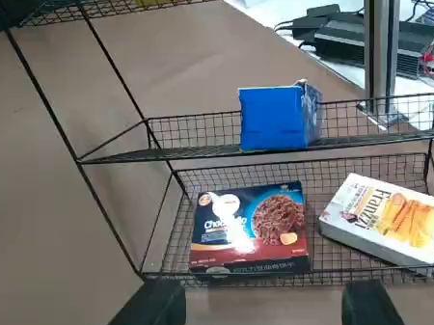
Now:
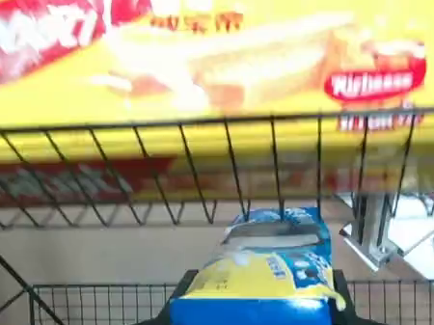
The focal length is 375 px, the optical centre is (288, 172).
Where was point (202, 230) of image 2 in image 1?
hidden
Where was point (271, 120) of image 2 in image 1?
out of view
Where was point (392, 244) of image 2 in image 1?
[398, 112]
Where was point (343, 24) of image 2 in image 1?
out of view
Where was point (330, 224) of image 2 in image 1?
[349, 102]
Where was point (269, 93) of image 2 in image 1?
out of view
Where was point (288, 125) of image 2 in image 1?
out of view
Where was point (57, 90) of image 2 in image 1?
out of view
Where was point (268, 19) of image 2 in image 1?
out of view
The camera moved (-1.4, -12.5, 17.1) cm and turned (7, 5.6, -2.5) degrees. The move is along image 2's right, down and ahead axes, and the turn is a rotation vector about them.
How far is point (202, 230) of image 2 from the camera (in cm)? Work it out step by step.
Match in image 1: hidden, so can't triangulate
Depth ≈ 59.4 cm
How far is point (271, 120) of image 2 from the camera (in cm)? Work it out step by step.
Match in image 1: out of view, so can't triangulate
Depth ≈ 9.9 cm
